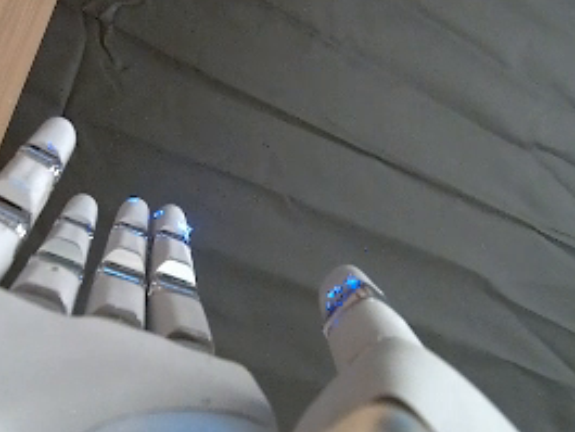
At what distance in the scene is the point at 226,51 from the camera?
0.574 meters

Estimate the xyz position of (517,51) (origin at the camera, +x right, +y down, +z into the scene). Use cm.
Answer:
(29.0, -20.1, 70.7)

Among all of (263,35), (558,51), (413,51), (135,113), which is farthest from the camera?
(558,51)

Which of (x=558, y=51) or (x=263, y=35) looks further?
(x=558, y=51)

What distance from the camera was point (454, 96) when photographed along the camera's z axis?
675mm

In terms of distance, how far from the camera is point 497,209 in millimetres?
694

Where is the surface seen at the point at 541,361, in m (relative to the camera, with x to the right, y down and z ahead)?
(0.315, 0.172, 0.713)

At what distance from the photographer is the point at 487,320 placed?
687 millimetres

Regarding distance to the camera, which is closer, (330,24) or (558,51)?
(330,24)

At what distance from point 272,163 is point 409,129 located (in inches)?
7.25

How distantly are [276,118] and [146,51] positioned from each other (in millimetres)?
172

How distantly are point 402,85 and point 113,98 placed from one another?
1.184 feet

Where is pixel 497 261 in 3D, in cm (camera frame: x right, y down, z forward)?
(25.9, 5.3, 69.3)

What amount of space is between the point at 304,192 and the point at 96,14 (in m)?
0.313

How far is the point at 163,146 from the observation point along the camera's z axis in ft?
1.794

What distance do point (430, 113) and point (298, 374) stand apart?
345 mm

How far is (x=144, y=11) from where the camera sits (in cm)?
54.1

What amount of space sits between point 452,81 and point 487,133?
0.078 m

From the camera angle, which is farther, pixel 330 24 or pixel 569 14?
pixel 569 14

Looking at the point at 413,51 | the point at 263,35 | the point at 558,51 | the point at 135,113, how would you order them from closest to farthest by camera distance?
the point at 135,113 → the point at 263,35 → the point at 413,51 → the point at 558,51

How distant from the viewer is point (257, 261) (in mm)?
583

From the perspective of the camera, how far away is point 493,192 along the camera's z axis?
69.3 centimetres

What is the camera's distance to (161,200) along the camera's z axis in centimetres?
54.4
